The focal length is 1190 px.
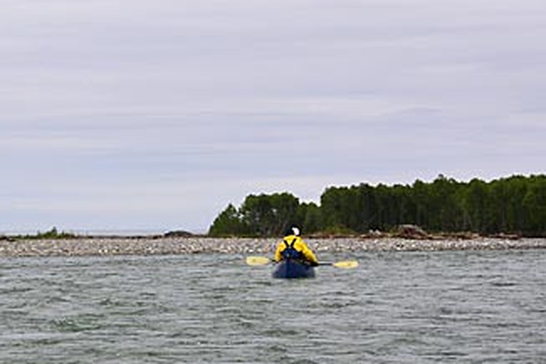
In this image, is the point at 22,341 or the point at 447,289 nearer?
the point at 22,341

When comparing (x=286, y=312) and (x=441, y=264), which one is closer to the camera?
(x=286, y=312)

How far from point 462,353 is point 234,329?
19.3 feet

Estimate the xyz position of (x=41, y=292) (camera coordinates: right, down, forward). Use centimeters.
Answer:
(-721, 346, 3678)

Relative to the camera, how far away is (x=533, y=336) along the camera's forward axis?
81.3 ft

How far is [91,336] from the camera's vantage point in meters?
24.2

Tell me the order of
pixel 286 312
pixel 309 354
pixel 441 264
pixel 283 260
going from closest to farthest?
pixel 309 354 → pixel 286 312 → pixel 283 260 → pixel 441 264

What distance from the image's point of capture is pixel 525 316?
2963cm

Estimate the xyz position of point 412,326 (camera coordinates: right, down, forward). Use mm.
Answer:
(3058, 3188, 26776)

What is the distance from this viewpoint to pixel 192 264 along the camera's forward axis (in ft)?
188

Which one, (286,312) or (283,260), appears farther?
(283,260)

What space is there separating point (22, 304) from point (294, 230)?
646 inches

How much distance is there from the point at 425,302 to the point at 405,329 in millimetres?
8021

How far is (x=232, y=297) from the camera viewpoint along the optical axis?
116ft

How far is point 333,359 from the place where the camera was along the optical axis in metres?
20.6

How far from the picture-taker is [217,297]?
116ft

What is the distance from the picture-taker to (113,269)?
171 feet

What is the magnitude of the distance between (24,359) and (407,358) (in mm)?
6613

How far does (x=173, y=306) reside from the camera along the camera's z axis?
105ft

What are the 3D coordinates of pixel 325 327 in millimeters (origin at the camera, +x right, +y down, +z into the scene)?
(1125, 3194, 26342)

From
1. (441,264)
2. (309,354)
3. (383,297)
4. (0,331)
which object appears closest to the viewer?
(309,354)

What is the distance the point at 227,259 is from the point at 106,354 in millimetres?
42657

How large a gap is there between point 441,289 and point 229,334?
16.5m
